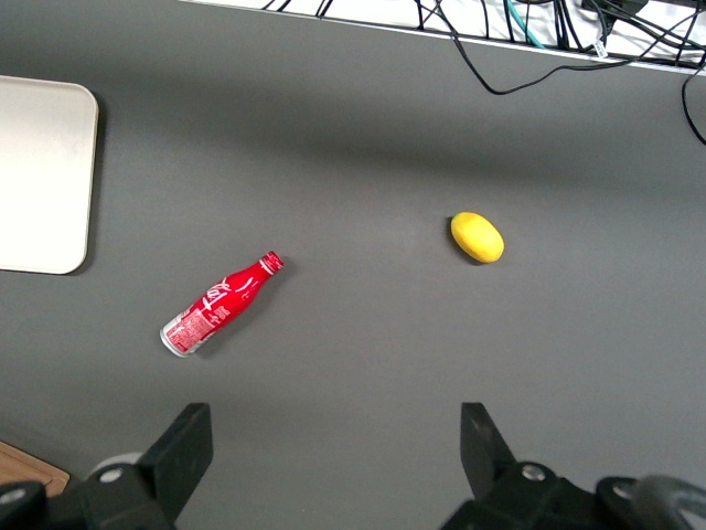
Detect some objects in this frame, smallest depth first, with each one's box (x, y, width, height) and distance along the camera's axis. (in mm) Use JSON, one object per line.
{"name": "red coca-cola bottle", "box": [160, 252, 124, 106], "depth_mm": 561}
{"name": "yellow lemon", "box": [451, 212, 53, 51], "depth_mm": 579}

